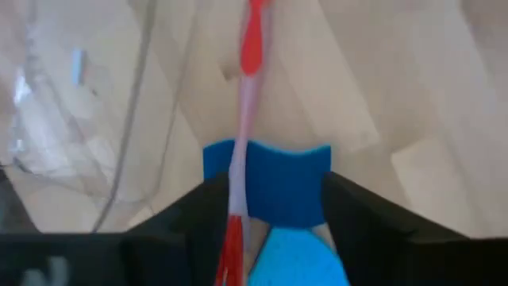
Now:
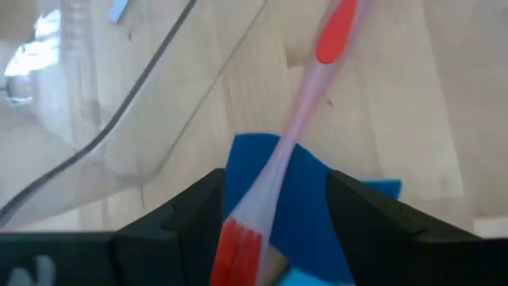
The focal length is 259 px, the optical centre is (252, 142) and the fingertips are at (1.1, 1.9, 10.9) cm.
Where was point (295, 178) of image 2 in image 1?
[256, 163]
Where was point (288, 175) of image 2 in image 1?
[250, 162]
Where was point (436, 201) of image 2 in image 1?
[362, 149]
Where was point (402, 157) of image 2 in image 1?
[329, 123]
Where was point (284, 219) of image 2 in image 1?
[257, 195]
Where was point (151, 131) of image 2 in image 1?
[141, 161]
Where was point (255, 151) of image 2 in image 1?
[220, 156]
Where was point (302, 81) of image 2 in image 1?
[238, 93]
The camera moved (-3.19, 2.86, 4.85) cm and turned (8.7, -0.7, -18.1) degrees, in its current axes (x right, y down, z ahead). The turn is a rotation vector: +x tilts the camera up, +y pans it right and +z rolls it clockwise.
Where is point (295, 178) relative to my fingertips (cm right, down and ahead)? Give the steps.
Same point in image 1: (256, 163)
Lens distortion: small
Without the rotation = (256, 163) rotated by (-8.7, 0.7, 18.1) degrees = (246, 203)
Shift in x = 246 - 295 = -49 px
Pixels from centre = 246 - 252 = -6 px
Depth = (focal length * move right - pixels from centre * move ahead) / shift = (259 * (-3.19) - (-6) * 4.85) / (-49) = (-826.21 - (-29.1)) / (-49) = -797.11 / (-49) = 16.3 cm
Right of the camera = (x - centre x) * depth / focal length = (295 - 252) * 16.3 / 259 = 2.7 cm
Down from the camera = (y - centre y) * depth / focal length = (178 - 142) * 16.3 / 259 = 2.3 cm
From the fingertips = (right, down, depth) - fingertips = (2.7, 2.3, 16.3) - (1.1, 1.9, 10.9) = (1.6, 0.4, 5.4) cm
Between the fingers? no
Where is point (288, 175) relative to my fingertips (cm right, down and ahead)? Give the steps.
Same point in image 1: (250, 162)
Lens distortion: small
Without the rotation = (250, 162) rotated by (-8.7, 0.7, 18.1) degrees = (241, 201)
Shift in x = 241 - 288 = -47 px
Pixels from centre = 241 - 252 = -11 px
Depth = (focal length * move right - pixels from centre * move ahead) / shift = (259 * (-3.19) - (-11) * 4.85) / (-47) = (-826.21 - (-53.35)) / (-47) = -772.86 / (-47) = 16.4 cm
Right of the camera = (x - centre x) * depth / focal length = (288 - 252) * 16.4 / 259 = 2.3 cm
Down from the camera = (y - centre y) * depth / focal length = (175 - 142) * 16.4 / 259 = 2.1 cm
From the fingertips = (right, down, depth) - fingertips = (2.3, 2.1, 16.4) - (1.1, 1.9, 10.9) = (1.2, 0.2, 5.5) cm
Between the fingers? no
